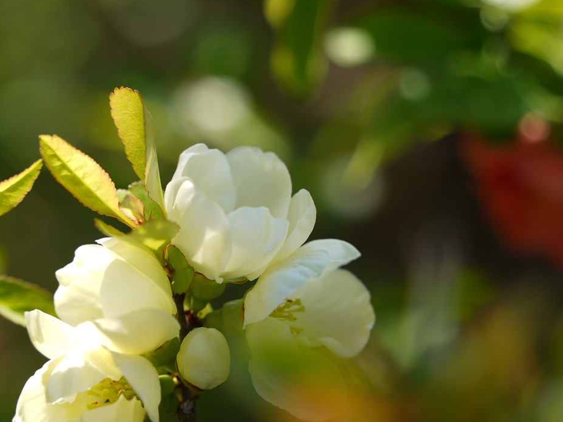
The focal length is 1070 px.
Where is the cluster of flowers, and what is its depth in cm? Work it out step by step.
Location: (146, 308)
Edges: (16, 410), (341, 240)
Apparent span = sqrt((341 - 16)**2 + (410 - 240)**2) = 367 px
Physical span ~ 8.3 cm
Depth = focal length * physical span / apparent span = 1070 * 8.3 / 367 = 24.2 cm
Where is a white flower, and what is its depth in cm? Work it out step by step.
Location: (306, 326)
Edges: (288, 410), (326, 239)
Apparent span = sqrt((326 - 288)**2 + (410 - 239)**2) = 175 px
Physical span ~ 4.3 cm
Depth = focal length * physical span / apparent span = 1070 * 4.3 / 175 = 26.3 cm
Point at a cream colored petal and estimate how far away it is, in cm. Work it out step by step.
Location: (294, 275)
Edges: (244, 308), (347, 242)
Apparent span = sqrt((347 - 244)**2 + (308 - 242)**2) = 122 px
Physical span ~ 2.8 cm
Depth = focal length * physical span / apparent span = 1070 * 2.8 / 122 = 24.6 cm
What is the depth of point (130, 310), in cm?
23.6
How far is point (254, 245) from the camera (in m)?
0.241
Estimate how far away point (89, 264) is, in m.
0.241
